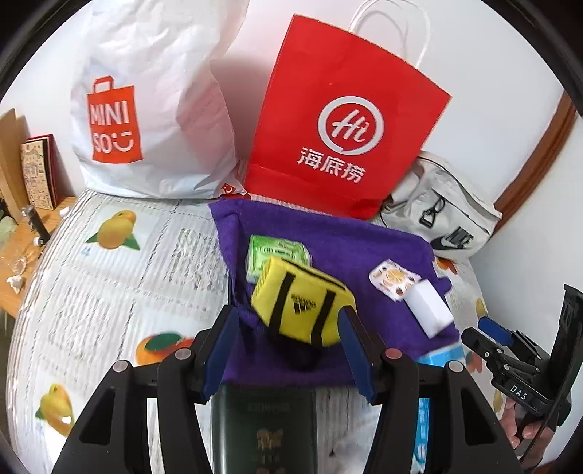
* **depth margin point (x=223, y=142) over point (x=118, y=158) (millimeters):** 73
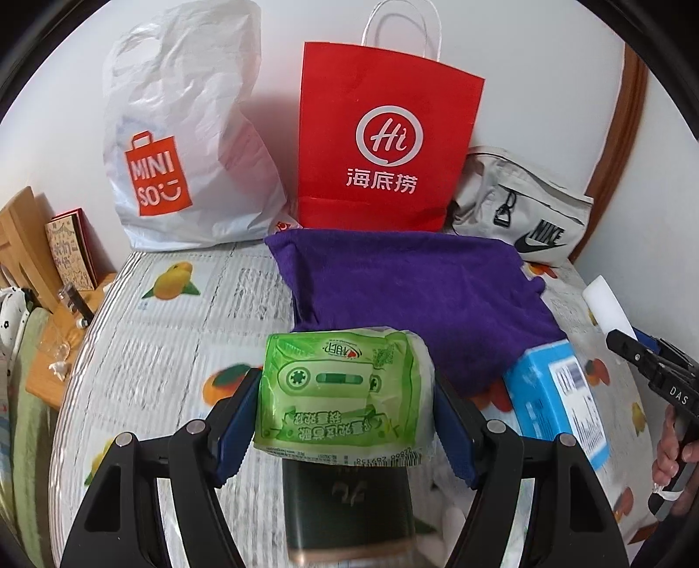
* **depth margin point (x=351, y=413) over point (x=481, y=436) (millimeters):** 24
